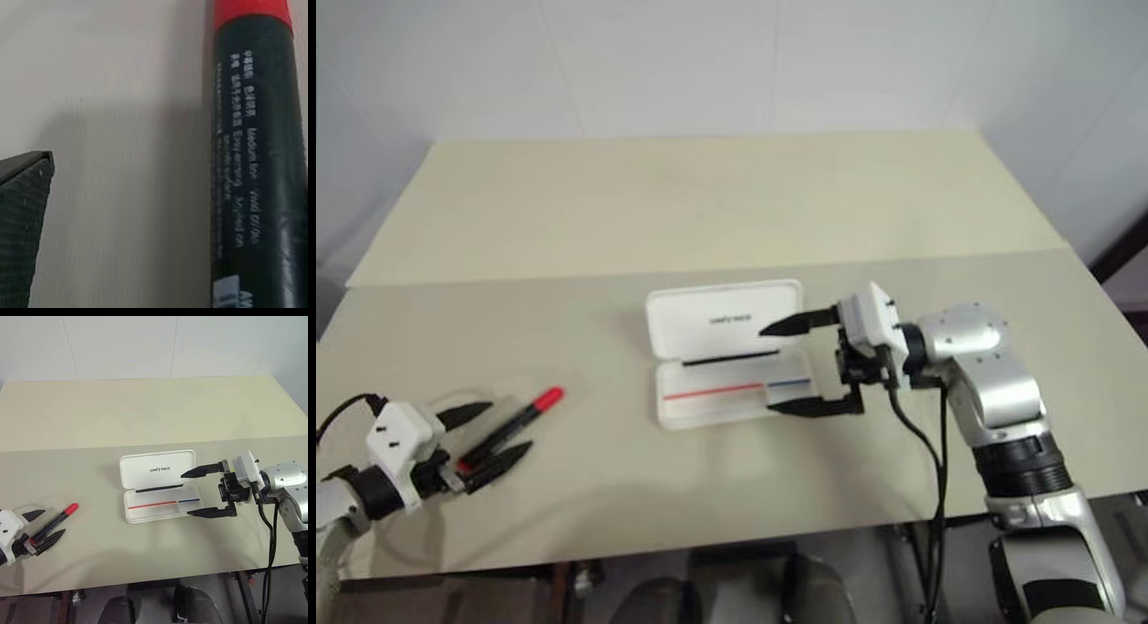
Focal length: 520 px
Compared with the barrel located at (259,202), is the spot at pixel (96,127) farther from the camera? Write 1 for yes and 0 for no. 1
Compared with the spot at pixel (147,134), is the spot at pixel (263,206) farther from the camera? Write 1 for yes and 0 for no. 0
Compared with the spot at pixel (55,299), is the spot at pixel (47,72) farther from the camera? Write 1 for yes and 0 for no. 1
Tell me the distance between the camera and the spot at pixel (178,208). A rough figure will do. Somewhere near 105 mm.
